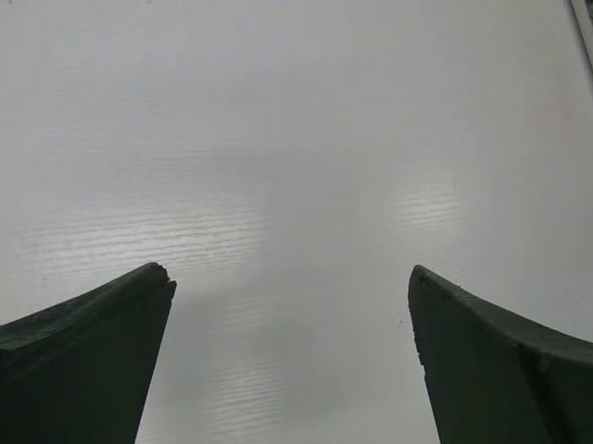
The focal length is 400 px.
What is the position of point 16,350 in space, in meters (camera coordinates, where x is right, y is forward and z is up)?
(-0.050, 0.071, -0.023)

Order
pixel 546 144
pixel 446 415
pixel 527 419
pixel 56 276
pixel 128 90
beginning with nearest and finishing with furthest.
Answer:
pixel 527 419
pixel 446 415
pixel 56 276
pixel 128 90
pixel 546 144

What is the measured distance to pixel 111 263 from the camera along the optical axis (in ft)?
0.884

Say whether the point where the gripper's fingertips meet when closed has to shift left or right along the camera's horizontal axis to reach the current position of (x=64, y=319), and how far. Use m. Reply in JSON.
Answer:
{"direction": "left", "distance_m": 0.049}

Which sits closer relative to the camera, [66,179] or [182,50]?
[66,179]

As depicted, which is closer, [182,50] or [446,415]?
[446,415]

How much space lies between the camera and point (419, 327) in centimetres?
13.3

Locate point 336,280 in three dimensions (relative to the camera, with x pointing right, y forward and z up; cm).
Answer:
(3.1, 30.6, -4.5)

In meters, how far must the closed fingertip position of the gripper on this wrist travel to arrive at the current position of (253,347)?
0.155

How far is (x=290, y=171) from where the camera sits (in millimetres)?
309

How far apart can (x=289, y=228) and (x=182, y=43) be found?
6.28 inches

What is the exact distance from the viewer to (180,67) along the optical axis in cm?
29.9

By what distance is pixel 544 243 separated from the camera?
0.358 metres

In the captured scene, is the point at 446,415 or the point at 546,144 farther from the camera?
the point at 546,144

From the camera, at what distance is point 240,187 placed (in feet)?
0.977

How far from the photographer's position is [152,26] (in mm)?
298

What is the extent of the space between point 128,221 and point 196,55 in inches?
5.30

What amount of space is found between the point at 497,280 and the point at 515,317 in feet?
0.905

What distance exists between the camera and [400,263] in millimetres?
321

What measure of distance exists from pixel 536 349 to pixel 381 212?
25.4 centimetres

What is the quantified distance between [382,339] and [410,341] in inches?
0.97

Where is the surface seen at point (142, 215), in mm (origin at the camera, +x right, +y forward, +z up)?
(-106, 278, 5)

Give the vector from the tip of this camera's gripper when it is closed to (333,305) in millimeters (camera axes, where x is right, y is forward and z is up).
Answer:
(31, 153, -45)

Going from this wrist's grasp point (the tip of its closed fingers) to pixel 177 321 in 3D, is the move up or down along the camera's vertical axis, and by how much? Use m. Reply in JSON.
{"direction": "down", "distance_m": 0.050}

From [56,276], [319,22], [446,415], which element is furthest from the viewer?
[319,22]

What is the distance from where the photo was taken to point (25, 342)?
0.076 metres

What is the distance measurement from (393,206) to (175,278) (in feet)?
0.580
